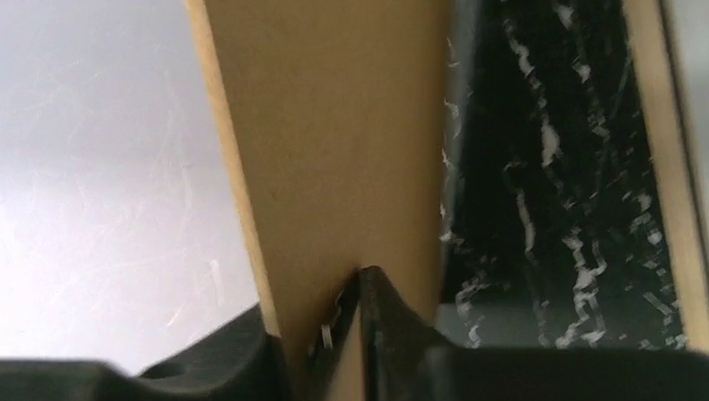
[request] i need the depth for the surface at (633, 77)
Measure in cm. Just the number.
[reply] 27.2
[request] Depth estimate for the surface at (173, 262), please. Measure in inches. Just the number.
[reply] 24.1
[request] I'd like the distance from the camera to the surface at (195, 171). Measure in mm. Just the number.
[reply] 626
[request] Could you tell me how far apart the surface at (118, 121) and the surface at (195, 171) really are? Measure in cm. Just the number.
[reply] 10.2
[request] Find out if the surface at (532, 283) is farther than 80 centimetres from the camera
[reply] No.
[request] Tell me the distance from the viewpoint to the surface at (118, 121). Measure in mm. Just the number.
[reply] 586
